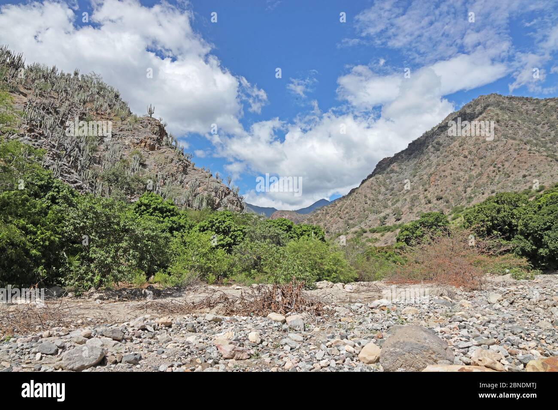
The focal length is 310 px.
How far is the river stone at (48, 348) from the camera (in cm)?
501.2
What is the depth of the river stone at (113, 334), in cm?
564.8
